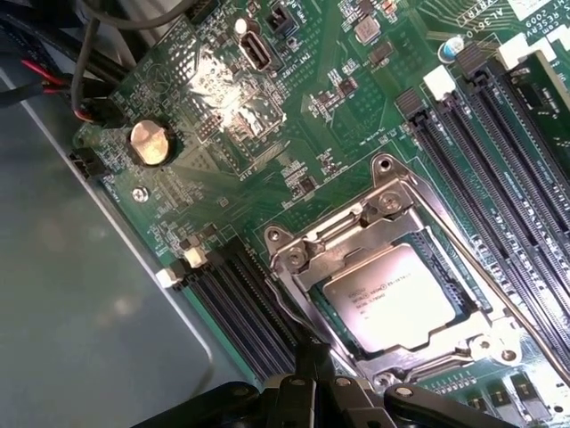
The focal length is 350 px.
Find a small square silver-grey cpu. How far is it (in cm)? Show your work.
Pixel: (401, 299)
Edges: (350, 331), (432, 274)
Size in the image = √((432 - 350)² + (331 - 274)²) = 100 px
Real size ≈ 4.3 cm
Distance = focal length × real size / size in the image = 350 × 4.3 / 100 = 15.1 cm
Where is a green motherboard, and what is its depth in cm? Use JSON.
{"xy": [240, 117], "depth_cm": 14.9}
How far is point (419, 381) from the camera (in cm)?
15.8
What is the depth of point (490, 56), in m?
0.118
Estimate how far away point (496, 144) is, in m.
0.124
